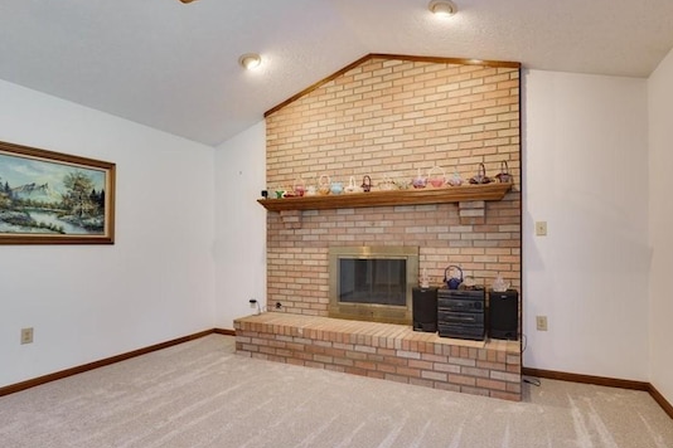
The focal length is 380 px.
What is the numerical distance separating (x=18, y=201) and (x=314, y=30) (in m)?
2.60

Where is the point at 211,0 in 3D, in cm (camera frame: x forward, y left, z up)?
(255, 81, 145)

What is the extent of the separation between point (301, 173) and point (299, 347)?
1.77 metres

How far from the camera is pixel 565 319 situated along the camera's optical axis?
2.89 meters

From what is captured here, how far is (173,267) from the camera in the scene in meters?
4.09

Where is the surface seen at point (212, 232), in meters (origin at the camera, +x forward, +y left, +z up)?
(4.57, 1.48, -0.11)

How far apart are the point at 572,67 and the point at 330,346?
115 inches

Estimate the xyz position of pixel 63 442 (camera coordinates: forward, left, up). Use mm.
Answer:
(2086, 1495, -1205)

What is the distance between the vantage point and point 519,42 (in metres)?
2.69

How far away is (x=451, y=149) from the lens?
328 centimetres

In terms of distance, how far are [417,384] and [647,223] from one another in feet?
6.77

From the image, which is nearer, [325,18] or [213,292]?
[325,18]

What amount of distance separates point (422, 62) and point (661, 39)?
172cm

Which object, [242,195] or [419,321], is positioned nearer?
[419,321]

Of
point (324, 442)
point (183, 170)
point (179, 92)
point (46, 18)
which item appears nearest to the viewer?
point (324, 442)

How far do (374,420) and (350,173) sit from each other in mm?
2258

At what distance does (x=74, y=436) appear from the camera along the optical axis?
2153 millimetres

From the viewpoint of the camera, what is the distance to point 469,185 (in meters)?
2.96

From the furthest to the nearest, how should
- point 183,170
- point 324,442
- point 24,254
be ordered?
point 183,170, point 24,254, point 324,442

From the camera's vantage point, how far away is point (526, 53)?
9.25 ft

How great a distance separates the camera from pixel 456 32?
278 cm

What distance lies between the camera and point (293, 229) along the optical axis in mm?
4017
